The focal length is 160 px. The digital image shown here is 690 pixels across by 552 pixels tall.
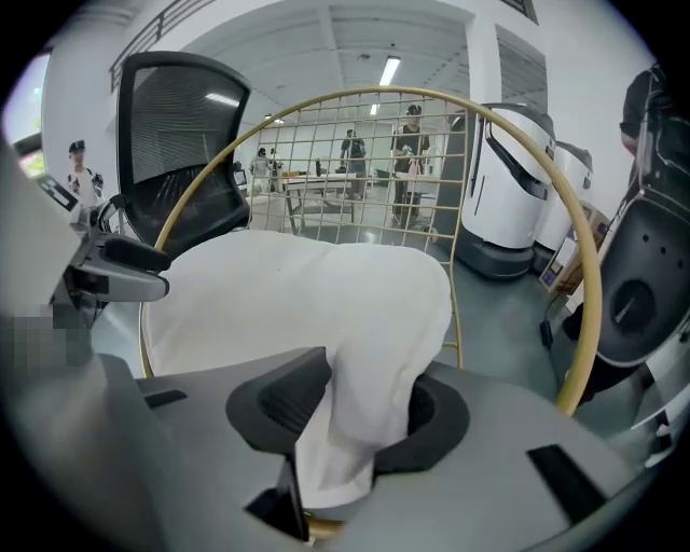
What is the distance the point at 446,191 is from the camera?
3.339ft

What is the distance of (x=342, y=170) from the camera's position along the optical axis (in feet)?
12.426

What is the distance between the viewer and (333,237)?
1.454 metres

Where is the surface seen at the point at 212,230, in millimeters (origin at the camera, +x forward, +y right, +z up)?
(458, -458, 147)

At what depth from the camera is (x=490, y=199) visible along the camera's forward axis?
0.712m

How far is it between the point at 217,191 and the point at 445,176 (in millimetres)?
1396

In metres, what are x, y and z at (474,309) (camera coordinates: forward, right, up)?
(0.653, 0.610, -0.176)

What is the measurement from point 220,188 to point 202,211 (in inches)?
5.90

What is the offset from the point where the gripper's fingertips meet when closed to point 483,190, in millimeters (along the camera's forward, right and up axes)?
(623, 806, 538)

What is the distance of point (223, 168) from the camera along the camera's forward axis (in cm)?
50.2

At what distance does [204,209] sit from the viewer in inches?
18.00

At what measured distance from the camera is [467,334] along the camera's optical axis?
55.2cm

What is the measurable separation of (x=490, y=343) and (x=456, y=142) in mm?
1222

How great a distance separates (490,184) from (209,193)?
4.475 ft

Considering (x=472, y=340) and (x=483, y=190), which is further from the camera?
(x=483, y=190)

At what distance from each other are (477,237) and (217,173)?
1368 millimetres

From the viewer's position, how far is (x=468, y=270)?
3.036 ft

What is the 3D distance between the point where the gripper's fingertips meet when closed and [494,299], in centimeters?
99.6

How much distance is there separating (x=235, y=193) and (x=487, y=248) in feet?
4.392

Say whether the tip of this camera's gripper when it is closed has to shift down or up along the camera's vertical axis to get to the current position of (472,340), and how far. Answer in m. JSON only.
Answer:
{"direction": "down", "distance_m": 0.214}

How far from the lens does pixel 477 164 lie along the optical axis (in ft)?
2.344

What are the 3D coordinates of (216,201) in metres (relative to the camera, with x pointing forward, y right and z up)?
(0.508, -0.510, 0.282)
